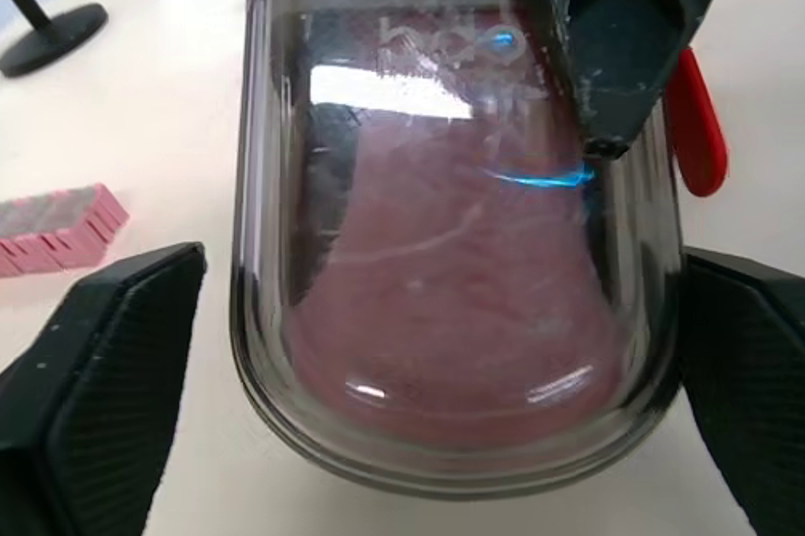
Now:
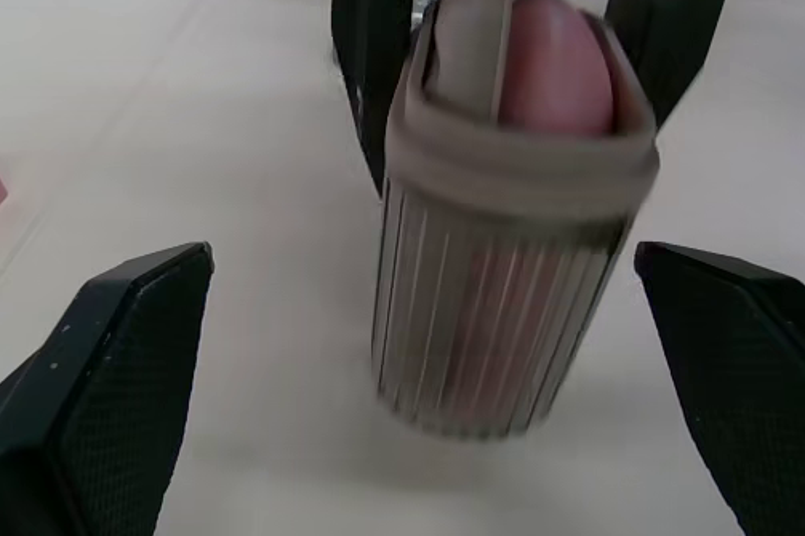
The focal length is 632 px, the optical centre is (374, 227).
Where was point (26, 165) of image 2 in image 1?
[140, 193]
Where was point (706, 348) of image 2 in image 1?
on the gripper
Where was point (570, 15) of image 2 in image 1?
moved
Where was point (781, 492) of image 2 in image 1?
on the gripper
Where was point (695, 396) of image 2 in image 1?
on the gripper
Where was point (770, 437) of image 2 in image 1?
on the gripper
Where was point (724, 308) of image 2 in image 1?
on the gripper
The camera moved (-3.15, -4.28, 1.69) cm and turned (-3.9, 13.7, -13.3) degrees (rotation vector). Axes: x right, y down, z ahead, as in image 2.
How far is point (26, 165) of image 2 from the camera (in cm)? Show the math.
In image 1: (140, 193)
Lens distortion: small
With the camera's turn undone = (140, 193) rotated by (3.9, -13.7, 13.3) degrees = (-32, 63)
Shift in y = 63 - 165 = -102 px
Pixels from centre = 63 - 227 = -164 px
Depth = (focal length * move down - pixels from centre * move ahead) / shift = (632 * (-4.28) - (-164) * 1.69) / (-102) = (-2704.96 - (-277.16)) / (-102) = -2427.8 / (-102) = 23.8 cm
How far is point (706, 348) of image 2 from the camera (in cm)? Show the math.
In image 1: it moves with the camera, so can't triangulate
Depth by eye ≈ 8.3 cm
